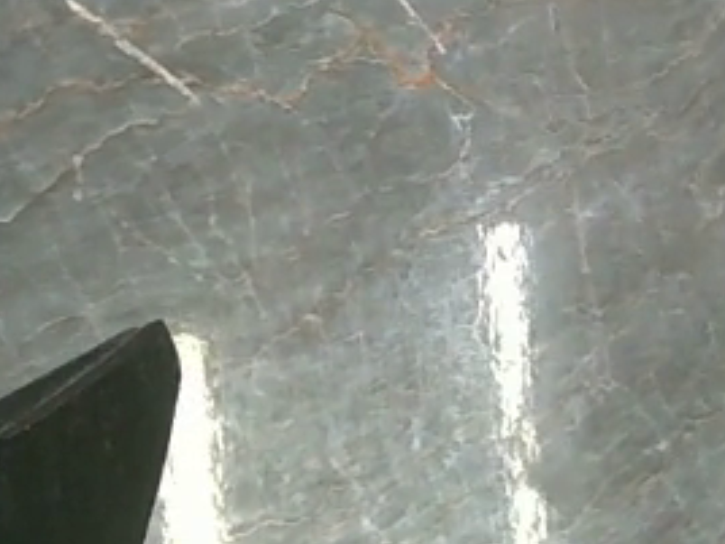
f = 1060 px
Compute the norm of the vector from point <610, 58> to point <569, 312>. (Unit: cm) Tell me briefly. The vector from point <610, 58> to point <569, 312> has a length of 9.8 centimeters.
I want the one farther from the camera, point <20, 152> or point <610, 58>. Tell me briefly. Comparing point <20, 152> with point <610, 58>, the object at greater depth is point <610, 58>.
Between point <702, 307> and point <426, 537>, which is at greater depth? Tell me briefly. Of point <702, 307> and point <426, 537>, the more remote from the camera is point <702, 307>.
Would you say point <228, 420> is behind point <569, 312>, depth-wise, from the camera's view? No
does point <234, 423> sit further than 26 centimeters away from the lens Yes
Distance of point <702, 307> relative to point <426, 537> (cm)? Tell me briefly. Point <426, 537> and point <702, 307> sit about 14.7 centimeters from each other.
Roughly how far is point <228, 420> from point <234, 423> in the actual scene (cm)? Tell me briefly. A straight line from point <228, 420> to point <234, 423> would be 0.2 centimeters long.
